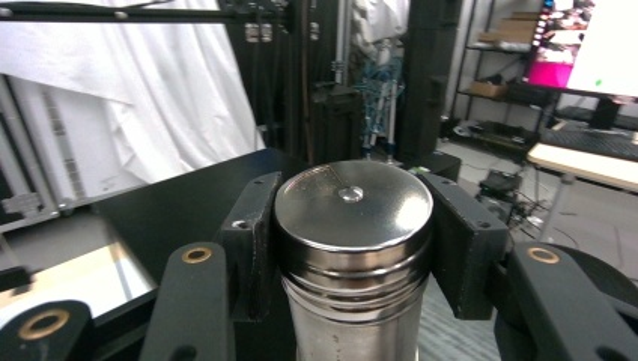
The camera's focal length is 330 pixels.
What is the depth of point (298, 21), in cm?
120.6
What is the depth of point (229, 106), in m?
1.90
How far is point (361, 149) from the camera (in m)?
2.41
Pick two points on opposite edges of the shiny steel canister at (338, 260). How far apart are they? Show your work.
Physical size ≈ 3.4 cm
Edges: (280, 260), (426, 260)
Size in pixels = 426 - 280 = 146 px
